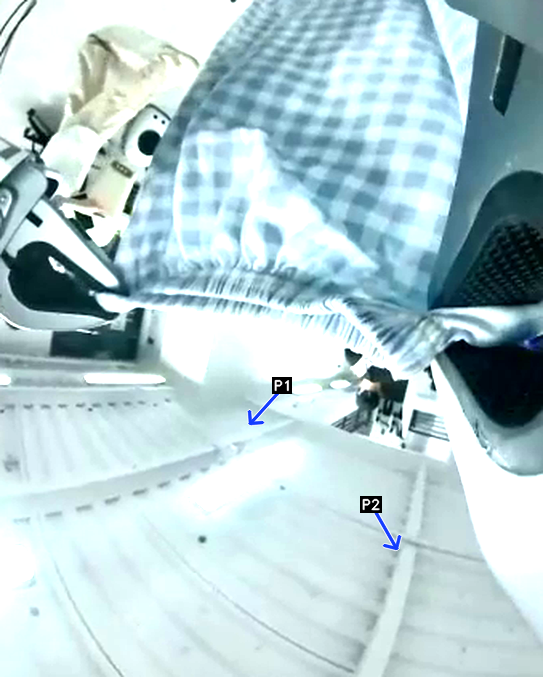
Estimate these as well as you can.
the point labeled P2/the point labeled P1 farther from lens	the point labeled P1
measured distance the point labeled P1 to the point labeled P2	267 centimetres
